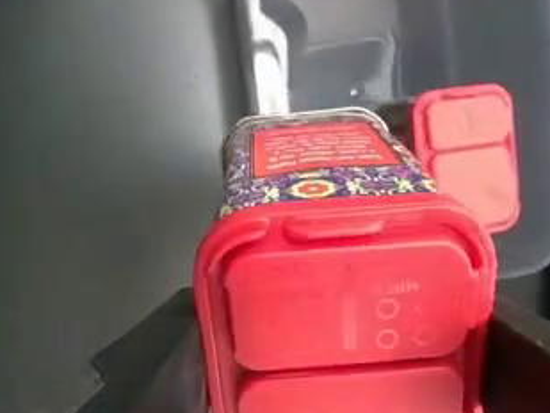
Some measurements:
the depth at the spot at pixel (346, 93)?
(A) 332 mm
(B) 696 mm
(A)
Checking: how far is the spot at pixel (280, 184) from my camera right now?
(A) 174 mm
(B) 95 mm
(B)
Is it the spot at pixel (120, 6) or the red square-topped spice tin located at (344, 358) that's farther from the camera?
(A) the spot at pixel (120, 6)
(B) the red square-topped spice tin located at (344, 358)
(A)
